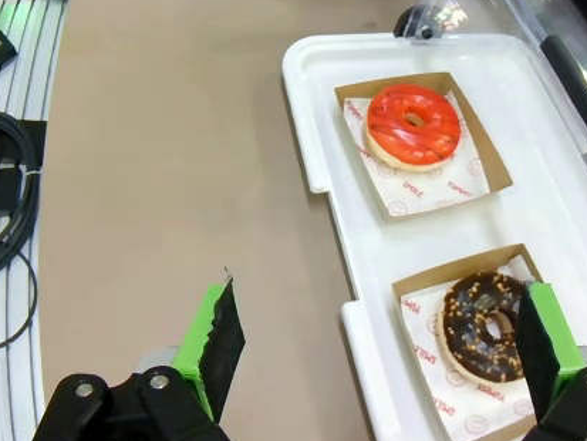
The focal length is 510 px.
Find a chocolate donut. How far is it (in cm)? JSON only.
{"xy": [482, 298], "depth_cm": 39.0}
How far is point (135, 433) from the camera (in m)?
0.085
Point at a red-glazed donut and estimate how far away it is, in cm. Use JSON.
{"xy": [412, 127], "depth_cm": 47.0}
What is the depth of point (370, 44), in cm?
53.4
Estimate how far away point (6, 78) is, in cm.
61.1
